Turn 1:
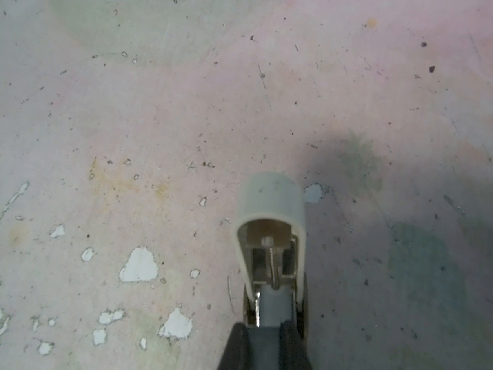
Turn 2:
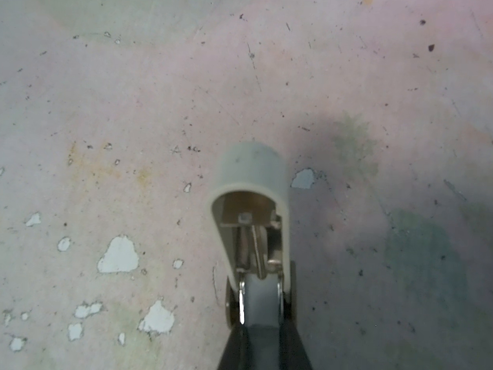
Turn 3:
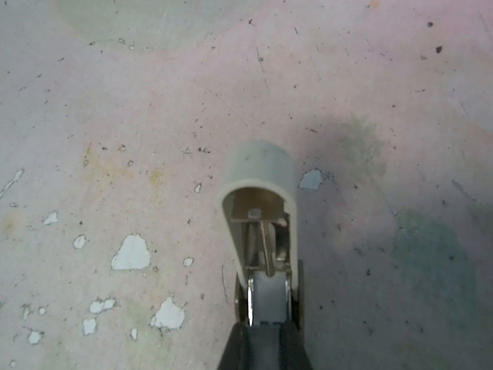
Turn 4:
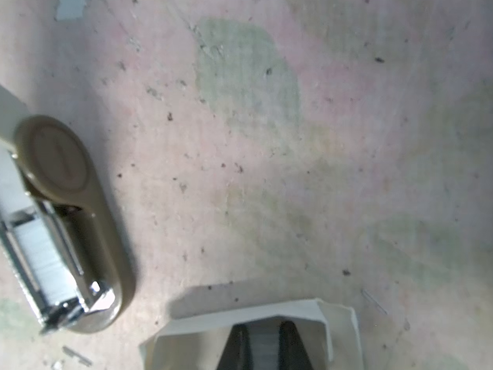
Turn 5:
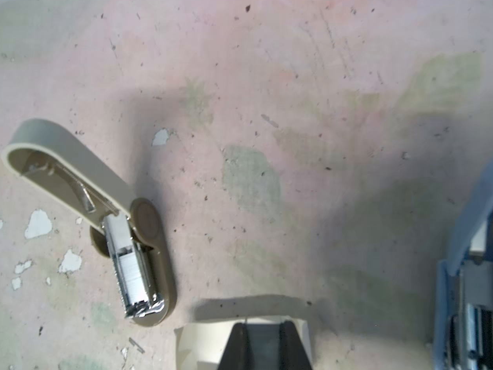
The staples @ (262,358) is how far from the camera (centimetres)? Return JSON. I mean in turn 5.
{"estimate_cm": 8.5}

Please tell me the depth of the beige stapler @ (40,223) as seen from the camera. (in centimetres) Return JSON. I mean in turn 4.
{"estimate_cm": 8.1}

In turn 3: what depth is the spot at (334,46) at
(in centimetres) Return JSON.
{"estimate_cm": 14.9}

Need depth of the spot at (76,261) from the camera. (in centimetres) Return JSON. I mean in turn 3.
{"estimate_cm": 14.7}

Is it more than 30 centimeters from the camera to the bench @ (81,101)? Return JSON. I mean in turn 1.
{"estimate": false}

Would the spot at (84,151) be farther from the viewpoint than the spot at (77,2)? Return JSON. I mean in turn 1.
{"estimate": false}

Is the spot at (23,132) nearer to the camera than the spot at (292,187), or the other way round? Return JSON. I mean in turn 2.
{"estimate": "spot at (292,187)"}

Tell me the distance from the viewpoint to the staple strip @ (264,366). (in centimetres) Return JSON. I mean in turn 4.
{"estimate_cm": 8.7}

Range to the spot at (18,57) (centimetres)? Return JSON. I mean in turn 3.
{"estimate_cm": 18.9}

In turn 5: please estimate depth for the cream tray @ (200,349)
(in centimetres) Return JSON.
{"estimate_cm": 15.3}

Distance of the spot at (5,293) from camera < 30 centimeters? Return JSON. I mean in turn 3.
{"estimate": true}

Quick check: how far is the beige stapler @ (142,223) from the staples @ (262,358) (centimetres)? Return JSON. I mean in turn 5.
{"estimate_cm": 9.4}

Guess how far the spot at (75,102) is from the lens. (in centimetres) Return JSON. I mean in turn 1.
{"estimate_cm": 17.7}

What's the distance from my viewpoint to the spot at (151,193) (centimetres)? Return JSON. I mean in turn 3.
{"estimate_cm": 14.8}

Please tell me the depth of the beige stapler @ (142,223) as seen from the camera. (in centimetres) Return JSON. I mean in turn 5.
{"estimate_cm": 14.9}

